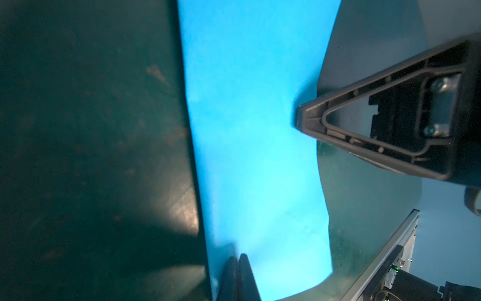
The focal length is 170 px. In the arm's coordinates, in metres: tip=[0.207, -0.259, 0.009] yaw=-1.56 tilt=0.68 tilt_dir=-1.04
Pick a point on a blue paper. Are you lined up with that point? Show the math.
Blue paper: pixel (255, 143)
Spot straight below the gripper: (236, 254)
Error right in the image ≈ 0.013 m
Error up in the image ≈ 0.057 m
Image right, in the arm's axes = (cos(yaw), sin(yaw)) = (cos(-1.56), sin(-1.56)) = (0.011, -1.000)
Image up, in the arm's axes = (-sin(yaw), cos(yaw)) = (1.000, 0.011)
Move = error right × image right + error up × image up = 0.013 × (0.011, -1.000) + 0.057 × (1.000, 0.011) = (0.057, -0.012) m
New position = tip + move = (0.207, -0.259) + (0.057, -0.012) = (0.264, -0.271) m
Distance to move = √(0.057² + (-0.012)²) = 0.058 m
Lined up (within 0.02 m)? 0.058 ≥ 0.02, so no
